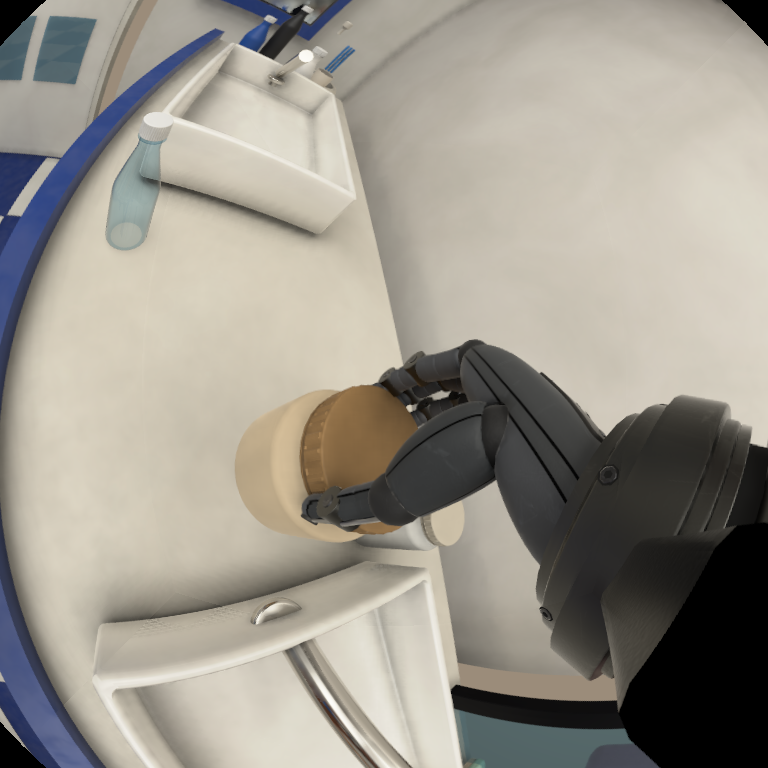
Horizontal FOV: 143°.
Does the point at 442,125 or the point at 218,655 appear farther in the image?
the point at 442,125

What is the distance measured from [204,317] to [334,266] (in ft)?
0.850

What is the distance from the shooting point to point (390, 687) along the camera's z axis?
0.270 meters

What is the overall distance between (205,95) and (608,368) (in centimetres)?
89.4

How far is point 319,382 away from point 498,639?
61.7cm

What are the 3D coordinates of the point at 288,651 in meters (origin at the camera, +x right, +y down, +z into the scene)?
(-0.070, 0.197, 0.159)

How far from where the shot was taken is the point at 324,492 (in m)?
0.117

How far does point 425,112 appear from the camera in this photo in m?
0.687

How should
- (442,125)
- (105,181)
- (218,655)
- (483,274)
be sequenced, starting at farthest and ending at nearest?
1. (442,125)
2. (483,274)
3. (105,181)
4. (218,655)

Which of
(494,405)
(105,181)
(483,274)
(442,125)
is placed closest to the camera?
(494,405)

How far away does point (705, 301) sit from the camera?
0.272m

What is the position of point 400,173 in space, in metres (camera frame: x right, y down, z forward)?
(0.047, -0.603, 0.741)

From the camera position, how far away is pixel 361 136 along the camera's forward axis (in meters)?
0.900

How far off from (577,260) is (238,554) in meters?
0.638

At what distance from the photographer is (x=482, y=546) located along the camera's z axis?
51.4 centimetres

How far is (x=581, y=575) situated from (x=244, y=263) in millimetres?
440

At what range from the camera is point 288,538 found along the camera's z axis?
297 millimetres

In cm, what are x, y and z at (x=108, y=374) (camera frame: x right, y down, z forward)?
(-26.1, -0.9, 21.0)

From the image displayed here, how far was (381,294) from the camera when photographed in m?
0.571

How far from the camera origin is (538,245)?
480 mm

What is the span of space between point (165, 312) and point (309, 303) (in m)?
0.209

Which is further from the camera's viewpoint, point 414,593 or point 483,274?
point 483,274

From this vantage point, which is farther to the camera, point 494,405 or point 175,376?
point 175,376
